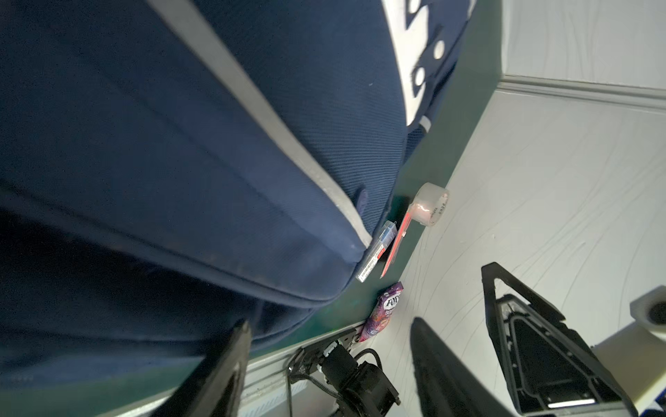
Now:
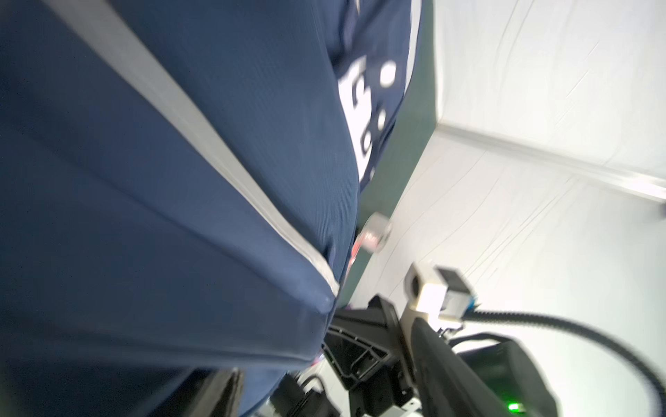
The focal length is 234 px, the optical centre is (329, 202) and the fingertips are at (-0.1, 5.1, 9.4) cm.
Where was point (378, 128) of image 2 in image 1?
[434, 61]
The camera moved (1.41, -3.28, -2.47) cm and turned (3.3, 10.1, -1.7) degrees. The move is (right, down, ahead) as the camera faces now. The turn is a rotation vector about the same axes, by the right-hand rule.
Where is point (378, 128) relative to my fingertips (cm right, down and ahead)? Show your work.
In image 1: (434, 61)
Lens distortion: small
With the camera's turn undone = (434, 61) rotated by (-3.3, -10.1, 1.7) degrees = (389, 89)
Shift in y = 89 - 128 = -39 px
Pixels from centre = 89 - 202 = -113 px
Depth = (focal length * move down - pixels from centre * move ahead) / shift = (234 * (-3.28) - (-113) * (-2.47)) / (-39) = (-767.52 - 279.11) / (-39) = -1046.63 / (-39) = 26.8 cm
Right of the camera: about 5.6 cm
Down from the camera: about -7.9 cm
From the fingertips = (right, down, depth) - fingertips = (5.6, -7.9, 26.8) - (-0.1, 5.1, 9.4) = (5.7, -13.0, 17.4) cm
If I closed now, would that point be between the fingertips? no
